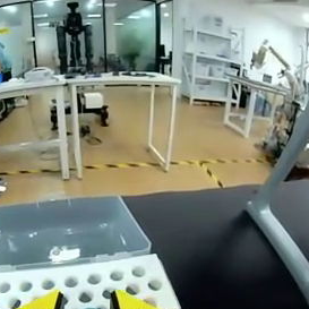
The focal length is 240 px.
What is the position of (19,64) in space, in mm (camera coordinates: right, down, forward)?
(-2892, -2262, 4684)

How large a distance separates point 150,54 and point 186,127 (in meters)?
3.298

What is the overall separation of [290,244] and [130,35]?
588.2 cm

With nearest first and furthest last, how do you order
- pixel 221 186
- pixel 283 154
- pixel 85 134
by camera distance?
pixel 283 154
pixel 221 186
pixel 85 134

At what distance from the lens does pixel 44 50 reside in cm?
477.8

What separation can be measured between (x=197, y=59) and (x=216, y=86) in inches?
25.04

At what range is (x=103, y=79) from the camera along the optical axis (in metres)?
1.472

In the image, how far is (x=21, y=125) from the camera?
9.295 feet

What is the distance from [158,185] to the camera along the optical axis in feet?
5.887

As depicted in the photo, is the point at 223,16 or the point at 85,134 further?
the point at 223,16

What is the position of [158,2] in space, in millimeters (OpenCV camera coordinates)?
(366, -3691, 5043)

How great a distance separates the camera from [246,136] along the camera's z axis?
3123 millimetres

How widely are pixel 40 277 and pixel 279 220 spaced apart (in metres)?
0.313

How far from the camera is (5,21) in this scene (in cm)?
415.9

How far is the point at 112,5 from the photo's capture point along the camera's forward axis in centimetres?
482.8

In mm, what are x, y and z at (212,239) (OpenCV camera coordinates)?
(68, 89, 251)

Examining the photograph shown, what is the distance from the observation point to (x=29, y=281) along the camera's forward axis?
0.340 ft

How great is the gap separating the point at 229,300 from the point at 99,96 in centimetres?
291.3

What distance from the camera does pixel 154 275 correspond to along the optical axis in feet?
0.411

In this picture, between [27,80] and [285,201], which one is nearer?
[285,201]

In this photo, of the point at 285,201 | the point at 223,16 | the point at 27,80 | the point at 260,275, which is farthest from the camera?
the point at 223,16

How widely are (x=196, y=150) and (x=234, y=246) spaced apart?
2.258 metres

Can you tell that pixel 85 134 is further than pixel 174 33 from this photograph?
No
